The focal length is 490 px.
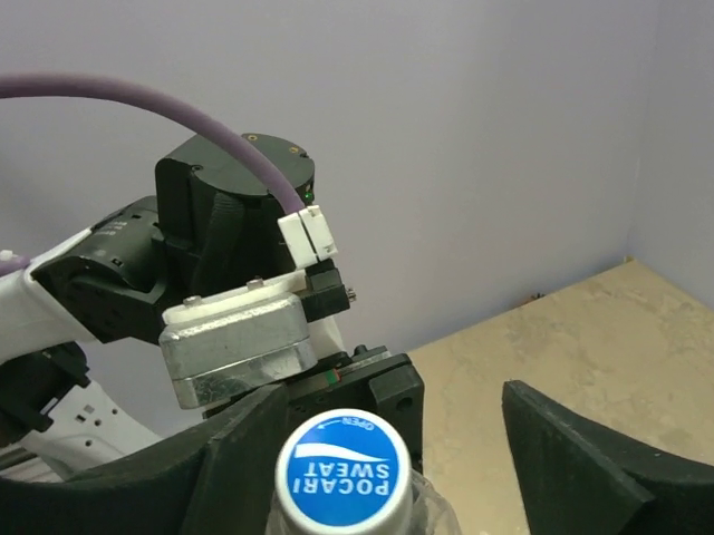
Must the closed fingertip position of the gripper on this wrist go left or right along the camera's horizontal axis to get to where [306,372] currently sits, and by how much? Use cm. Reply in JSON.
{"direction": "left", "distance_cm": 3.2}

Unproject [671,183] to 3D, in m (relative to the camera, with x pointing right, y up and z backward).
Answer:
(0.526, 0.142, -0.761)

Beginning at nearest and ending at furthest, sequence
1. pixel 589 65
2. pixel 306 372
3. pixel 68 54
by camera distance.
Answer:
pixel 306 372 → pixel 68 54 → pixel 589 65

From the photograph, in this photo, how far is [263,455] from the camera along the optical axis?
115 mm

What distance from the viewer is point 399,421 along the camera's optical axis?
20.2 centimetres

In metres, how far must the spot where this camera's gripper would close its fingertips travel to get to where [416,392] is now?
0.058

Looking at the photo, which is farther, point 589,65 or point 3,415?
point 589,65

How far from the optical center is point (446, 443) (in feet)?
2.228

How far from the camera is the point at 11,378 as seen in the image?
0.421 metres

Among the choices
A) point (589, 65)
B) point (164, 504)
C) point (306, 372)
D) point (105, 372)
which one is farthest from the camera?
point (105, 372)

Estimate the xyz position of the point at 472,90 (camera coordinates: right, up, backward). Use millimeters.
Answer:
(163, 249, -671)

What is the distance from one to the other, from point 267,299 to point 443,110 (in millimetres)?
588

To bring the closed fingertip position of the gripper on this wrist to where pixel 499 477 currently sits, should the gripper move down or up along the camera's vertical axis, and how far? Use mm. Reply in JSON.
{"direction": "down", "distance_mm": 240}

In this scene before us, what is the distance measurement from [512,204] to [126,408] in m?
0.706

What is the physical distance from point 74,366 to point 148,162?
0.264 meters

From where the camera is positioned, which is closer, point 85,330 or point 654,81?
point 85,330

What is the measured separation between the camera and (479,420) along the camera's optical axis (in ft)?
2.283

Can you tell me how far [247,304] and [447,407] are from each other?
0.631m

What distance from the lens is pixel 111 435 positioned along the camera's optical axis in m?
0.469

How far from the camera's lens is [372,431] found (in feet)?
0.355

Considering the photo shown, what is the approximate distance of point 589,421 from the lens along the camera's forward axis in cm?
9.4

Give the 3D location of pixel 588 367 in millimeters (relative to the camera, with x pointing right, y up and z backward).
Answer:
(363, -157, -724)

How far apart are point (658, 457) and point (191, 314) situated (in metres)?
0.136

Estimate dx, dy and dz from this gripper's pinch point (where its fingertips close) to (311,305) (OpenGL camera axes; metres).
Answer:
(-0.026, 0.025, -0.014)

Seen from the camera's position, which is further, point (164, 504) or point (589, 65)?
point (589, 65)

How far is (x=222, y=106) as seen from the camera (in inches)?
23.74

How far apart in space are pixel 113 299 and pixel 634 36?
78.1 cm
